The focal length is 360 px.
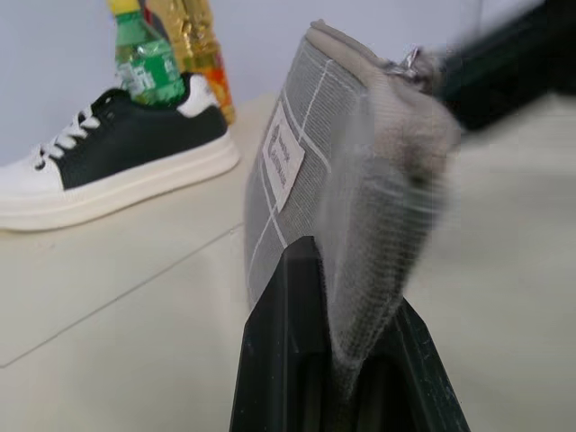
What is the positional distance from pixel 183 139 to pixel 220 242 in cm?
14.7

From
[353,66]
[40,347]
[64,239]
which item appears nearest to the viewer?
[353,66]

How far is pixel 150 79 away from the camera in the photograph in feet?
1.178

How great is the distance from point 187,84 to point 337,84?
1.043ft

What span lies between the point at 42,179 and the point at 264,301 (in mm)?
354

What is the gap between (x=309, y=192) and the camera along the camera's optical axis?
0.362 ft

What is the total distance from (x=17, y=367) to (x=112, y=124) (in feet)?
0.758

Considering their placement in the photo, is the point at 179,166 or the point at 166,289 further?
the point at 179,166

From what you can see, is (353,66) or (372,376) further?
(353,66)

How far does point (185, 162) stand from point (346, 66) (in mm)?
308

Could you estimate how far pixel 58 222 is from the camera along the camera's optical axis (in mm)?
343

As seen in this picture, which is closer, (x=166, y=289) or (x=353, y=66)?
(x=353, y=66)

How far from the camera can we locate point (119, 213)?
0.359 metres

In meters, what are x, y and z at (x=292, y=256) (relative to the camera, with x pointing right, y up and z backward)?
(0.001, -0.008, -0.075)

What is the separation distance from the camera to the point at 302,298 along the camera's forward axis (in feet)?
0.212

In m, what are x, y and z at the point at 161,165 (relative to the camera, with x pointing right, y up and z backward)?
(-0.131, 0.055, -0.372)

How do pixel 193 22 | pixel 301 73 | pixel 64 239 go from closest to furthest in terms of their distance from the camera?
1. pixel 301 73
2. pixel 64 239
3. pixel 193 22

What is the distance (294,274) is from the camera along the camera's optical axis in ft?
0.226

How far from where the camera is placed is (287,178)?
127 millimetres

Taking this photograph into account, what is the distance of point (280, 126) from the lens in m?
0.145

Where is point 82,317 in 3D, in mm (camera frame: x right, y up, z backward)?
(-135, -66, -234)

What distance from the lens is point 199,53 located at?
52.4cm

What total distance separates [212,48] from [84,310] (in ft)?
1.432
